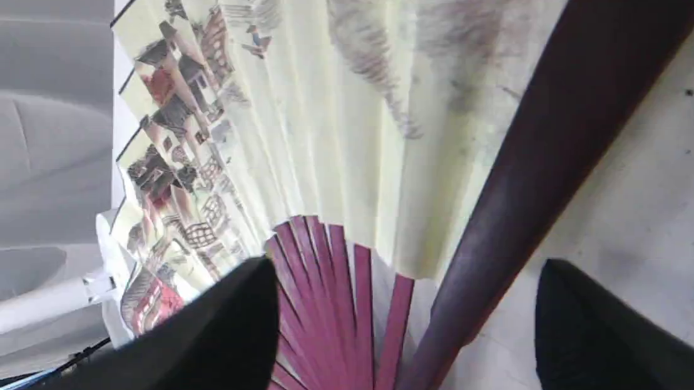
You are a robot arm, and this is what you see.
How far should you strafe to line up with the folding fan? Reply in plain English.

The TCP must translate sideways to align with the folding fan, by 2.6 centimetres left.

Estimate the vertical offset, in the gripper frame, from the end-effector axis to the folding fan. Reply in plain English.

Aligning the fingers with the folding fan, as seen in the wrist camera, takes a vertical move of 3.0 centimetres up.

how far in front of the tool tip is the folding fan, along the approach
Reply in plain English.

Projected onto the approach axis, the distance from the fingertips to the folding fan comes to 7.7 centimetres.

